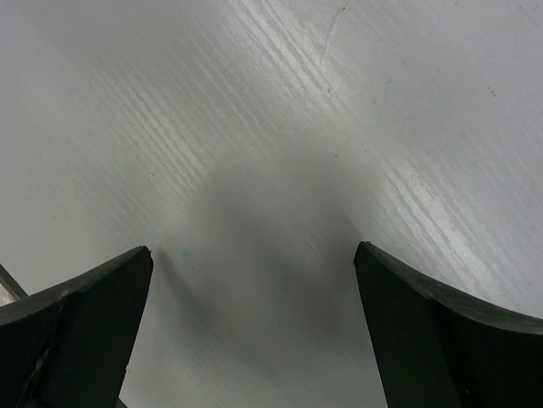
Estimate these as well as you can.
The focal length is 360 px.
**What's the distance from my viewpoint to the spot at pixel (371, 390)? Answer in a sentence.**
The spot at pixel (371, 390) sits about 156 millimetres away.

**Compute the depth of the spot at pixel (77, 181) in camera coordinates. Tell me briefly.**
Roughly 157 millimetres.

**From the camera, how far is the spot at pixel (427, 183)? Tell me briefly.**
Maybe 141 millimetres.

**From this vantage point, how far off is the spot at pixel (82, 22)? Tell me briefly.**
146 millimetres from the camera.

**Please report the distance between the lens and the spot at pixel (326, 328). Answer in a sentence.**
The depth is 154 millimetres.

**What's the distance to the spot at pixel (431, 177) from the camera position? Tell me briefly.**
Close to 140 millimetres.

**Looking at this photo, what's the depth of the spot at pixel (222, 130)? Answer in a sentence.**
The spot at pixel (222, 130) sits about 147 millimetres away.

